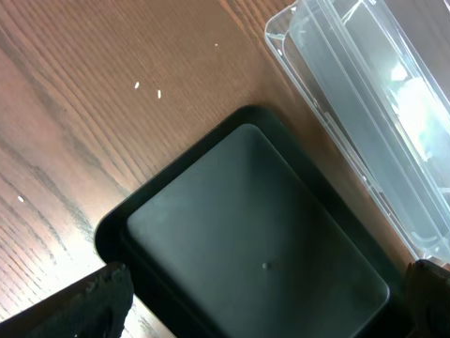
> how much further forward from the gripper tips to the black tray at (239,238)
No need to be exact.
17 cm
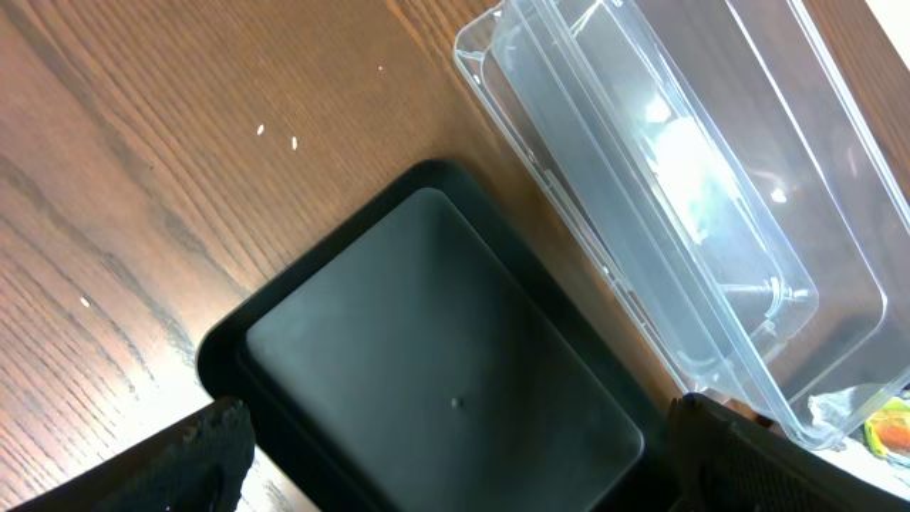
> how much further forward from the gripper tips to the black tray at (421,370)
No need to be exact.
17 cm
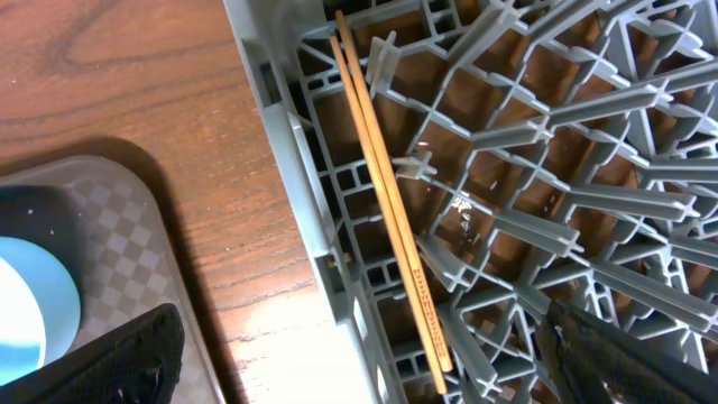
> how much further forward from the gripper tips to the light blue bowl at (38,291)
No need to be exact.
10 cm
